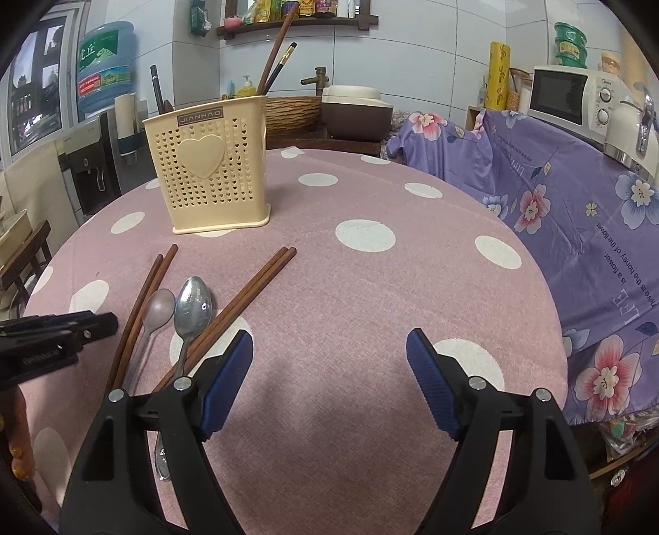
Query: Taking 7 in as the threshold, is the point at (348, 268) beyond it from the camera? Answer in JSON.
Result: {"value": true}
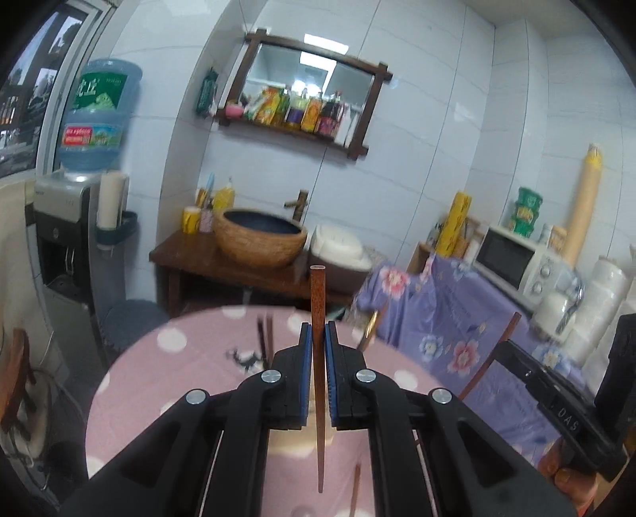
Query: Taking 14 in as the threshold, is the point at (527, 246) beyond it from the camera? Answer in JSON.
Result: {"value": true}
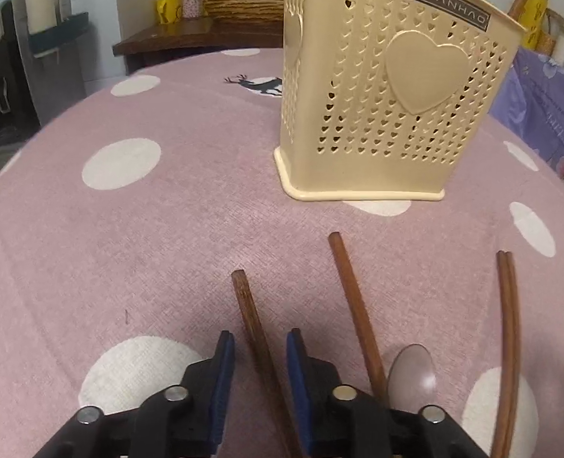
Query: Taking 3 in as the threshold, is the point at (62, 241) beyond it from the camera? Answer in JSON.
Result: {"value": true}
